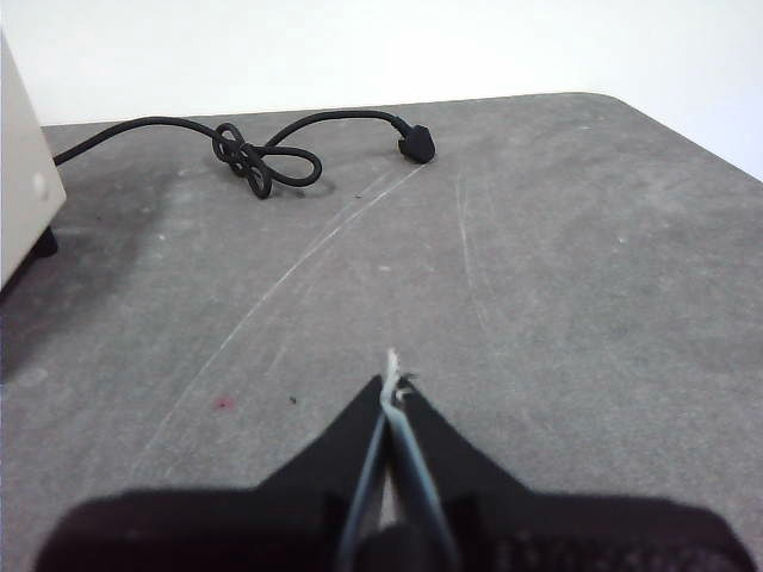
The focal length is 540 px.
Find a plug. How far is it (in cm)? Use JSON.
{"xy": [417, 145], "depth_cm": 54.9}
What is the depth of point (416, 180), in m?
0.523
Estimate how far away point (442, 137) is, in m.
0.616
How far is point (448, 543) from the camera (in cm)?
7.1
